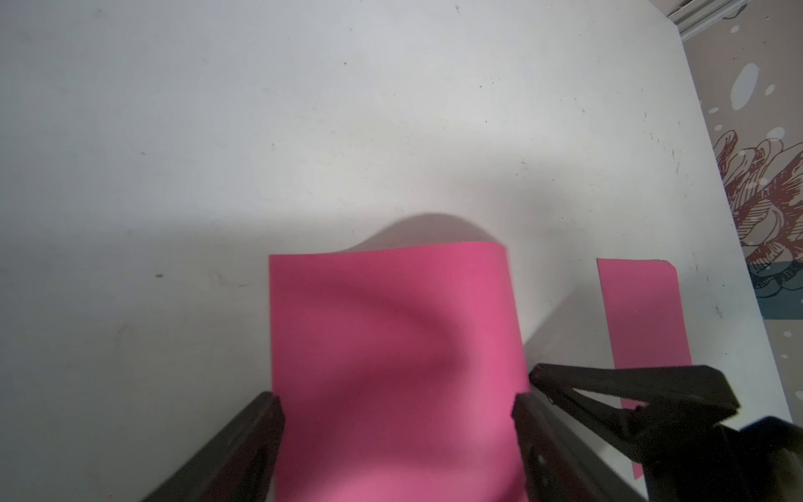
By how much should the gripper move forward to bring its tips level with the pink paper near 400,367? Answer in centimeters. 1.2 centimeters
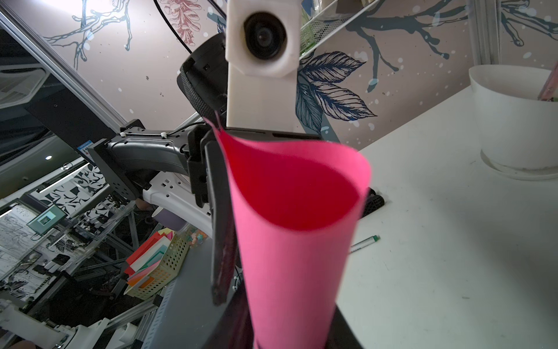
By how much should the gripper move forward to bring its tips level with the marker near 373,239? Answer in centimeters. 23.8 centimeters
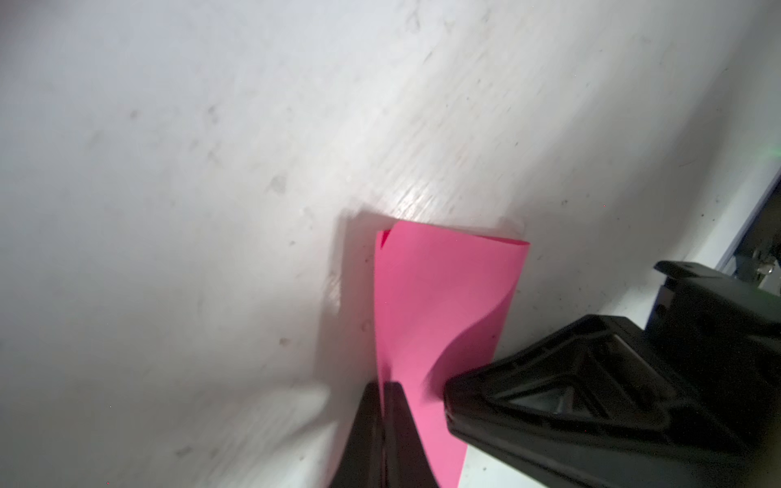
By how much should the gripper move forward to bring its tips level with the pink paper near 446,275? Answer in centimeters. 1.6 centimeters
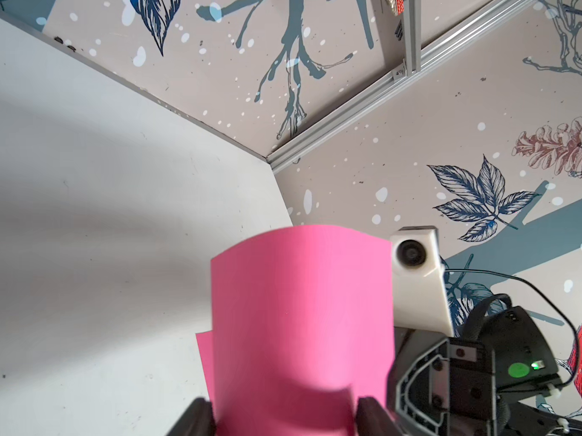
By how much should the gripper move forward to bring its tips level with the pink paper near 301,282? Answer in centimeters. 0.8 centimeters
